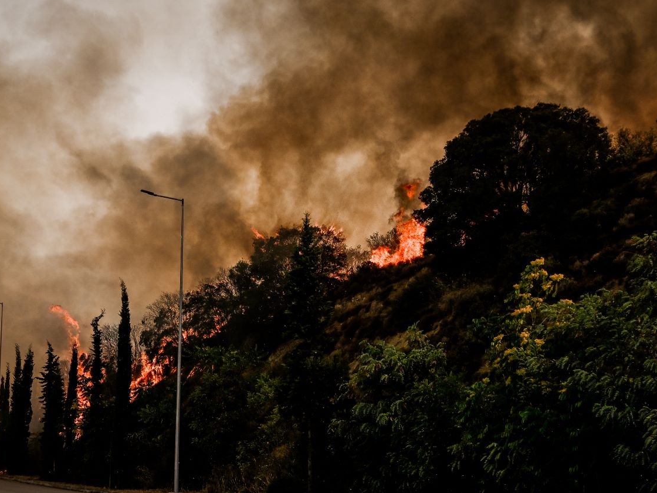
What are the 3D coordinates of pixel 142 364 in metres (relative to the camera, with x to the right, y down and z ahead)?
(-19.44, 12.38, 71.01)

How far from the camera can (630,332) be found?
13392mm

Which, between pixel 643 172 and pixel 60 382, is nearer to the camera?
pixel 643 172

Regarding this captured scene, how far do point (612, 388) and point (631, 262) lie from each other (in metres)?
2.87

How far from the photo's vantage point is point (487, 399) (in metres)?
15.4

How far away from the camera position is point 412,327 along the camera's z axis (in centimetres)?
1816

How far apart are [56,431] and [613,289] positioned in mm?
40935

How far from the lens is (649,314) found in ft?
43.7

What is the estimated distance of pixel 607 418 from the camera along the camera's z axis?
12685 mm

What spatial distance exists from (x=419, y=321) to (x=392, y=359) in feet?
78.0

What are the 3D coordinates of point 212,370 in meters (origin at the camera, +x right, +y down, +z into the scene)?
(-5.47, 5.81, 32.05)

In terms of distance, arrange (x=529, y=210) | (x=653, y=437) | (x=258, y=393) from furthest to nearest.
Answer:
(x=529, y=210) → (x=258, y=393) → (x=653, y=437)

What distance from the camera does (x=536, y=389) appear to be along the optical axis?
47.3 feet

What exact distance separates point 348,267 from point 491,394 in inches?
2054

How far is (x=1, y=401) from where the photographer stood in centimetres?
6600

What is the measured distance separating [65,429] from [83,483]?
32.7ft

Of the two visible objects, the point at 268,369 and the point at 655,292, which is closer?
the point at 655,292

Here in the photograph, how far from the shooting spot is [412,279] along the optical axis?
46.6 metres

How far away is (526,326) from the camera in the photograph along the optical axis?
15.7 metres

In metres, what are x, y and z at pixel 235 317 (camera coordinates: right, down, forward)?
(-7.68, 5.87, 56.59)

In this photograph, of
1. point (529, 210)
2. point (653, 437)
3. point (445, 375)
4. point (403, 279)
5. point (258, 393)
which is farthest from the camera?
point (403, 279)

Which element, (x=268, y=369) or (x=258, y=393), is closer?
(x=258, y=393)

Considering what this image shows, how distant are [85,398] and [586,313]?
4951 cm
